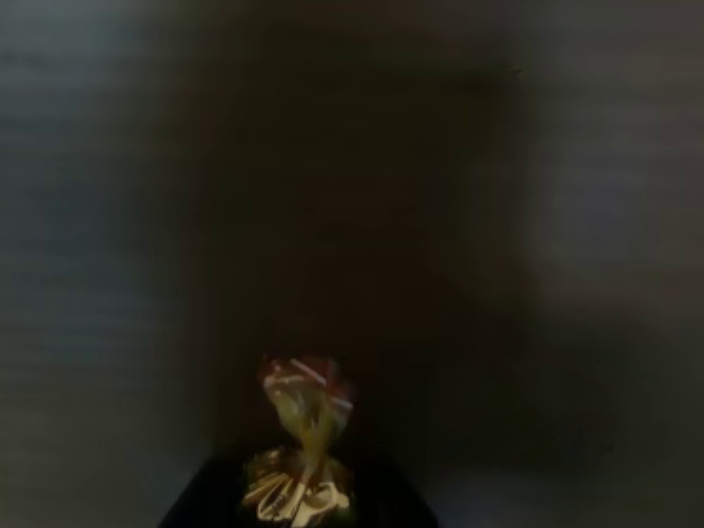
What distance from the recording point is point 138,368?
9.1 cm

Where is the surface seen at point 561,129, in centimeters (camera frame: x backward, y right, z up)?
(-8.1, 2.7, 1.7)

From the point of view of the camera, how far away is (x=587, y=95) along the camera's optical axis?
0.261 ft

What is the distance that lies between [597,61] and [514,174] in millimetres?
17

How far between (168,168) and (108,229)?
0.013 meters

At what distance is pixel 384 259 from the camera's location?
3.40 inches

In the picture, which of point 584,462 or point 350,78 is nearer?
point 350,78

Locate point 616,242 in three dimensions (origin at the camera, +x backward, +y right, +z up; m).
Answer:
(-0.087, 0.036, 0.003)

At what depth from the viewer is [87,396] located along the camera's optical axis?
0.093m

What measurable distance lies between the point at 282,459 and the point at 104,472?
3.2cm

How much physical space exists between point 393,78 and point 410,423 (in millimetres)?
52

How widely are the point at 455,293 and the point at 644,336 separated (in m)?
0.029

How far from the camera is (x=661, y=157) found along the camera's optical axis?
0.083 m

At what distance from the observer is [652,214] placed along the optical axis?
8.6 centimetres

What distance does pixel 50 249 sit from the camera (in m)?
0.084

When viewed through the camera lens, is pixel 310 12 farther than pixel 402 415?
No

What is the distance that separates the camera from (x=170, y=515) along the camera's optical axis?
2.86 inches

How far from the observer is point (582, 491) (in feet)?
0.337

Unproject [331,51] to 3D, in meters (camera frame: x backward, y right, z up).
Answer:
(-0.076, -0.003, 0.026)

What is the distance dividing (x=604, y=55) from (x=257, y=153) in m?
0.045
